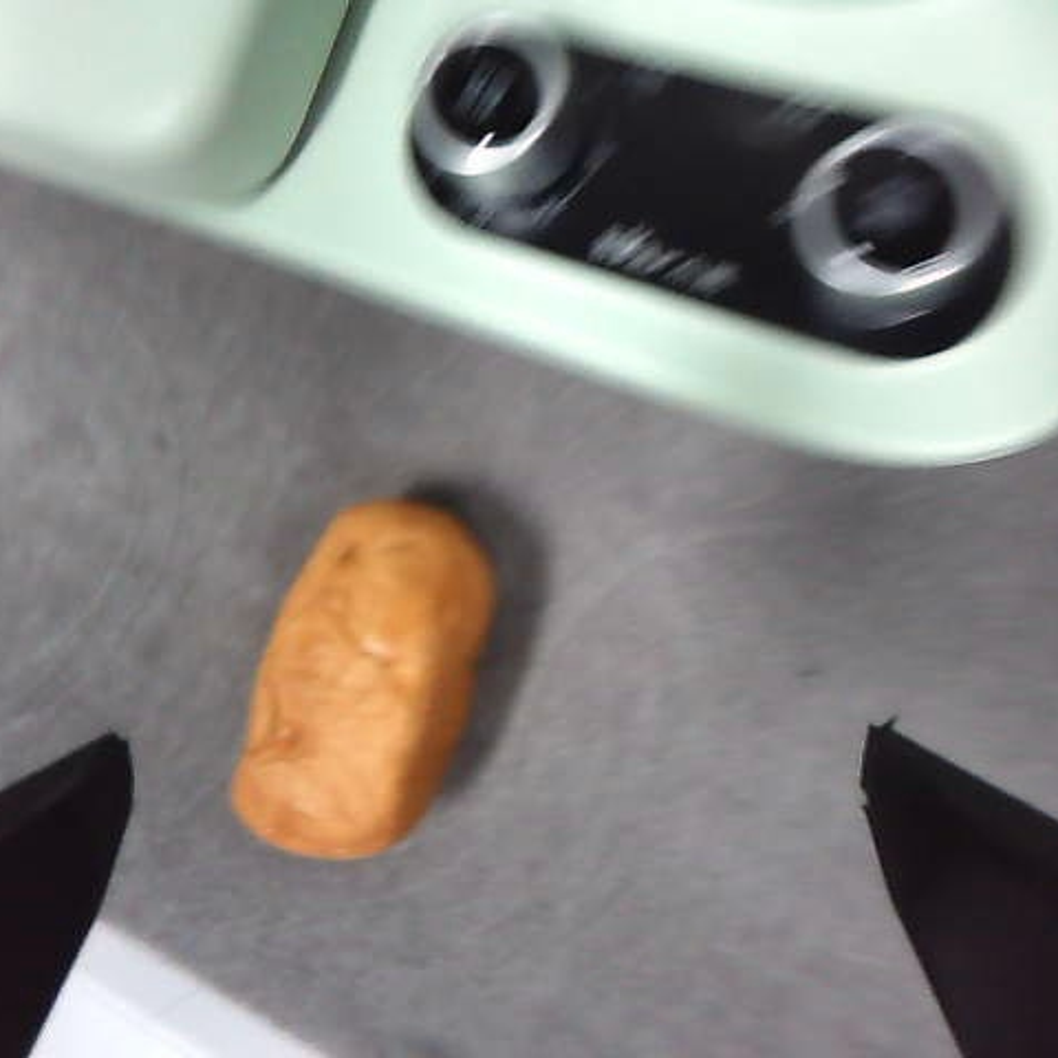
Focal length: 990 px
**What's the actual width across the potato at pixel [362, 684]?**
about 53 mm

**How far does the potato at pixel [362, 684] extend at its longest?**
about 90 mm

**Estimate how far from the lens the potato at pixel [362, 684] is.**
about 237 mm

